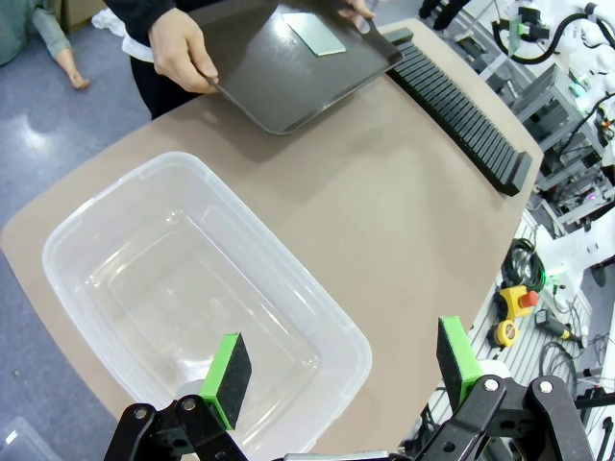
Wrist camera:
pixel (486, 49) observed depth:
116.8 inches
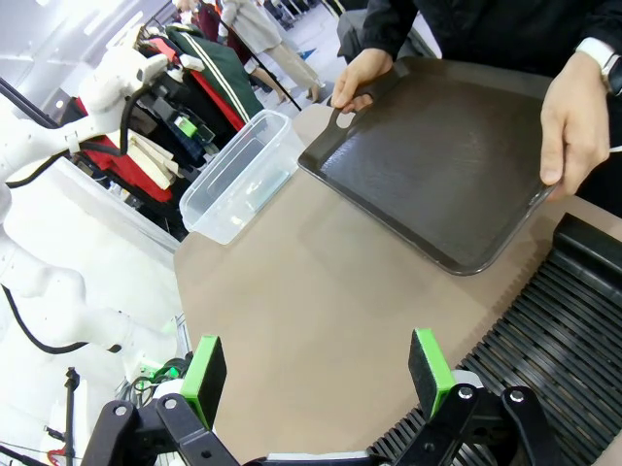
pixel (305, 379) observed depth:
18.0 inches
